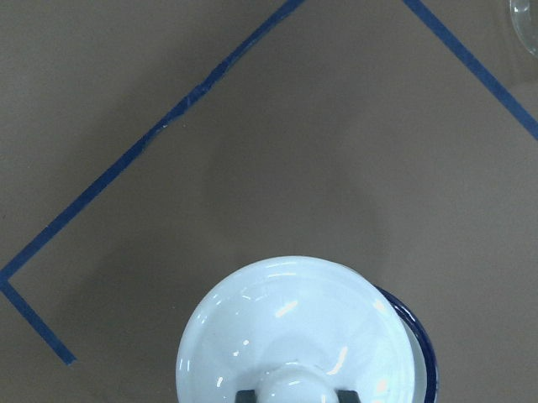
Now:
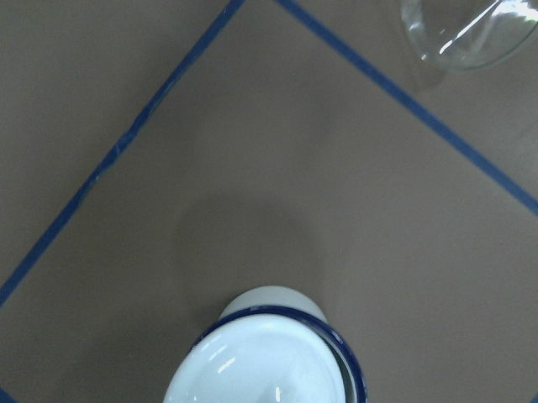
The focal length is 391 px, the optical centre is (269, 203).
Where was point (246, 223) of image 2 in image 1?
[309, 196]
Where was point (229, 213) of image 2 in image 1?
[292, 183]
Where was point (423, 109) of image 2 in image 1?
[515, 104]
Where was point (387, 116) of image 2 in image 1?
[476, 106]
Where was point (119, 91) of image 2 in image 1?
[199, 40]
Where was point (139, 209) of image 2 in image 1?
[202, 165]
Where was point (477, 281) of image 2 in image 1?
out of view
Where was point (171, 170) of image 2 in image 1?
[240, 129]
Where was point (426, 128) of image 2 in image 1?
[516, 124]
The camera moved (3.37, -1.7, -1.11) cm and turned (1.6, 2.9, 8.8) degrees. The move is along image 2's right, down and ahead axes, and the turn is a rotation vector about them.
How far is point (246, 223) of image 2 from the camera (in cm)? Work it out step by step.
Match in image 1: (309, 196)
Lens distortion: small
Without the rotation = (309, 196) rotated by (-1.6, -2.9, -8.8) degrees = (288, 202)
Parallax in x = 288 - 246 = 42 px
Pixels from centre = 288 - 269 = 19 px
Depth = (focal length * move right - pixels from centre * move ahead) / parallax = (391 * 3.37 - 19 * (-1.11)) / 42 = (1317.67 - (-21.09)) / 42 = 1338.76 / 42 = 31.9 cm
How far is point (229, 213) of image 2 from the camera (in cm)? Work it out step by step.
Match in image 1: (292, 183)
Lens distortion: small
Without the rotation = (292, 183) rotated by (-1.6, -2.9, -8.8) degrees = (270, 192)
Parallax in x = 270 - 229 = 41 px
Pixels from centre = 270 - 269 = 1 px
Depth = (focal length * move right - pixels from centre * move ahead) / parallax = (391 * 3.37 - 1 * (-1.11)) / 41 = (1317.67 - (-1.11)) / 41 = 1318.78 / 41 = 32.2 cm
